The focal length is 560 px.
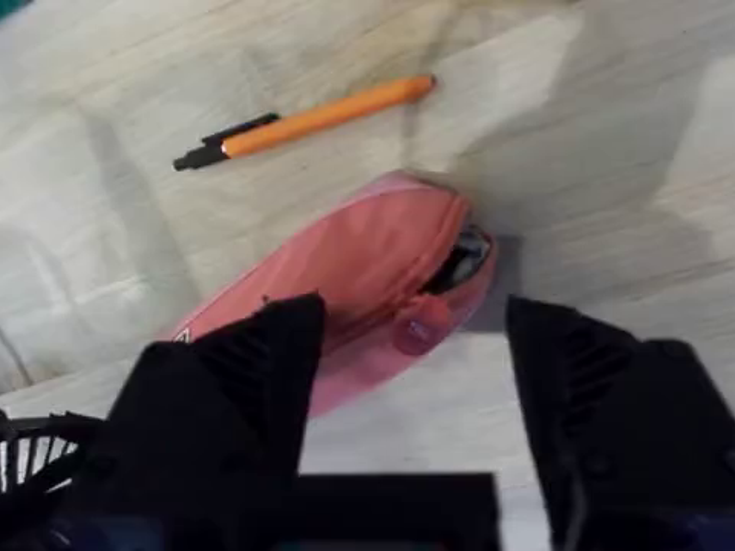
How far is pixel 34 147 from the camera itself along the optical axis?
0.34 meters

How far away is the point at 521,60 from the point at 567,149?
4.5 centimetres

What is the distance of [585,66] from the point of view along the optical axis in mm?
240

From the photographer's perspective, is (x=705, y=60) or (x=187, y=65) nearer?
(x=705, y=60)

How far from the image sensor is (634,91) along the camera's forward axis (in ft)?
0.78

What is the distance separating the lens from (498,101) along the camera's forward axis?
25.6 cm

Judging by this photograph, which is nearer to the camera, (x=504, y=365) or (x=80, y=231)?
(x=504, y=365)

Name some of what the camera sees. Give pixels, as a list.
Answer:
- bag (351,264)

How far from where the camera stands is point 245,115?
11.64 inches

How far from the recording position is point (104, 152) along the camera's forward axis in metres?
0.33

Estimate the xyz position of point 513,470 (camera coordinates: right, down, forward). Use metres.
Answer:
(0.082, 0.110, 0.311)

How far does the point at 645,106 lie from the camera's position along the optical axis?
0.24 m

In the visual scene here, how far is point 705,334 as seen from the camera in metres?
0.26

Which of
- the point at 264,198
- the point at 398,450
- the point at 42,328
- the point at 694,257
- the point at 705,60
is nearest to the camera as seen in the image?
the point at 705,60

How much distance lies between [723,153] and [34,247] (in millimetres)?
386

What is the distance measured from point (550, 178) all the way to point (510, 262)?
46 mm

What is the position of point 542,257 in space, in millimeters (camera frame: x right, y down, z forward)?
(87, -9, 270)

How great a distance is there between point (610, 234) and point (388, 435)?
0.17 meters
